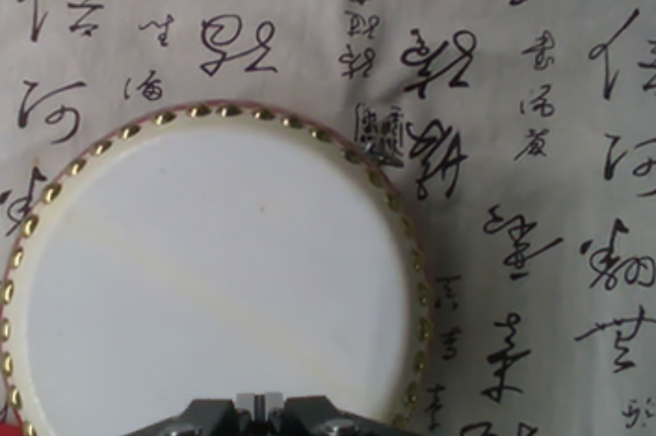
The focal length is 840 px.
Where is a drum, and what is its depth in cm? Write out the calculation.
Pixel: (218, 279)
Opposite edges: (1, 294), (421, 252)
Size in pixels = sqrt((421 - 1)^2 + (294 - 252)^2) = 422 px
Real size ≈ 15.5 cm
Distance from the camera = focal length * real size / size in pixels = 840 * 15.5 / 422 = 30.9 cm
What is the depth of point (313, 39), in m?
0.421
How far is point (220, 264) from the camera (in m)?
0.303
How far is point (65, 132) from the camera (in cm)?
42.0
